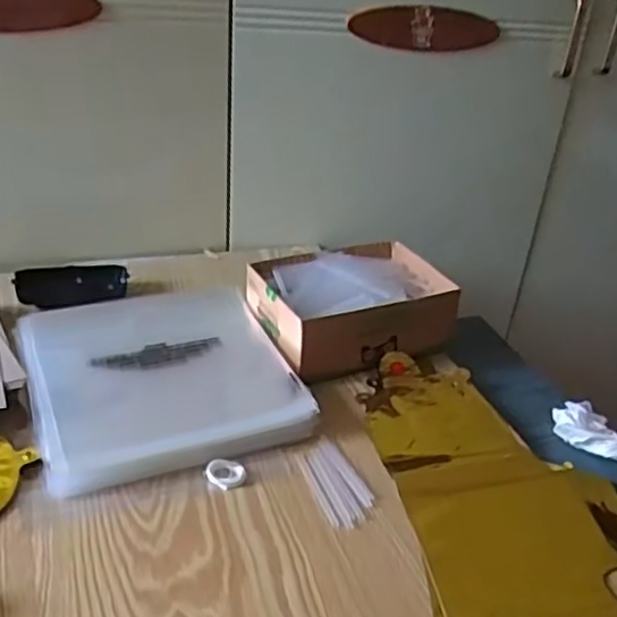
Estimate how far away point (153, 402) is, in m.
0.606
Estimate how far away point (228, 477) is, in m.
0.531
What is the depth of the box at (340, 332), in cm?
70.7
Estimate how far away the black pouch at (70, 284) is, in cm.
73.0
